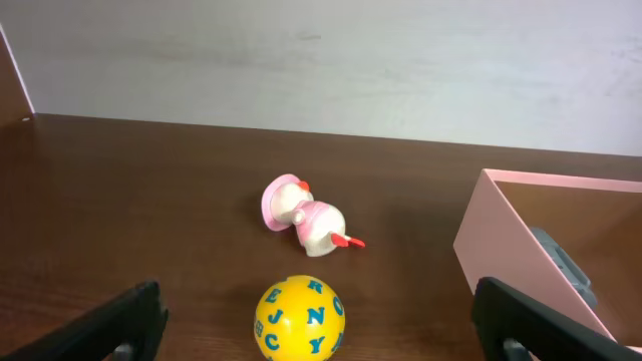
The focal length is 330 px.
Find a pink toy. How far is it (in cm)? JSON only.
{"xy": [291, 207], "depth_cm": 35.0}
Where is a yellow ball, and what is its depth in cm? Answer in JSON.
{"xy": [299, 317], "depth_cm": 22.2}
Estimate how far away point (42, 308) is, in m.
0.269
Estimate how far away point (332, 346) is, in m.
0.234
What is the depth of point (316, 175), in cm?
48.4
